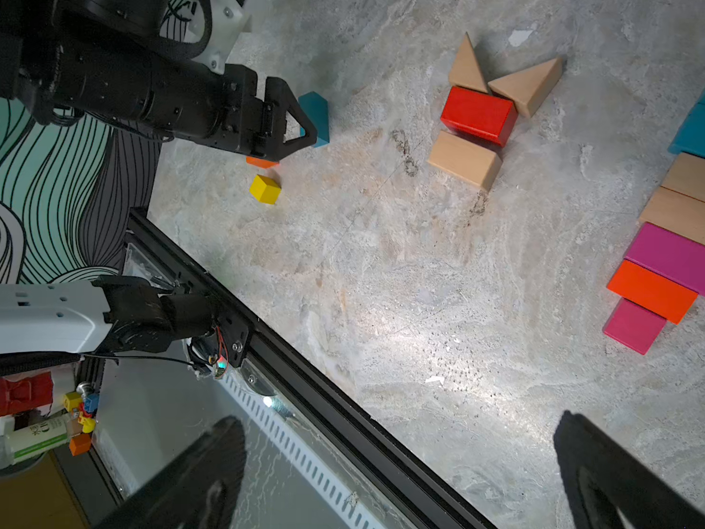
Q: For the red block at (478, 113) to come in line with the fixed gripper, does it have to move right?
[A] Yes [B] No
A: B
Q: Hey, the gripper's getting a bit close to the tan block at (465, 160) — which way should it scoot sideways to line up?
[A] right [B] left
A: A
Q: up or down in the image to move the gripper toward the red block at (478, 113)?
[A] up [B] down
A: A
